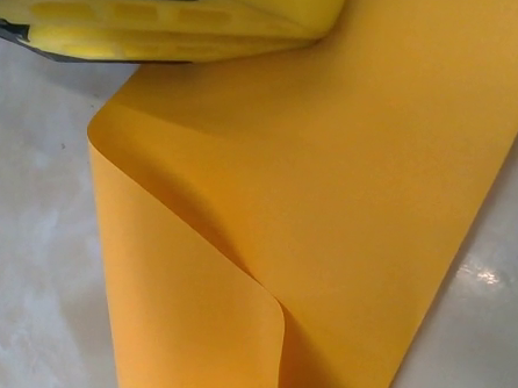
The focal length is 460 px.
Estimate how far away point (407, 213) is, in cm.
8.6
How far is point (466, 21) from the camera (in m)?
0.082
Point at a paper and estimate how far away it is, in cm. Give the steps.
Pixel: (289, 196)
Edge pixels: (340, 19), (386, 387)
Size in the image = sqrt((386 - 340)**2 + (387 - 19)**2) = 371 px
True size ~ 7.5 cm
Depth = focal length * true size / size in the image = 460 * 7.5 / 371 = 9.3 cm
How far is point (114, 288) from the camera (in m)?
0.128
